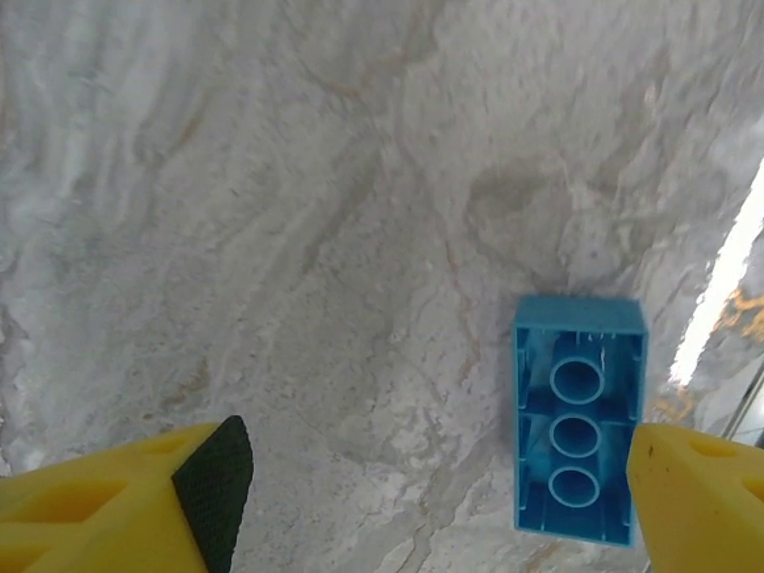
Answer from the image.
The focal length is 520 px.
Quick check: fingertips to the light blue studded plastic brick at pixel (580, 348), along the approach axis, how far, in centimeters? Just the number. Answer: 3.8
Determine if the light blue studded plastic brick at pixel (580, 348) is positioned left of the end effector. Write 1 for yes and 0 for no. Answer: 0
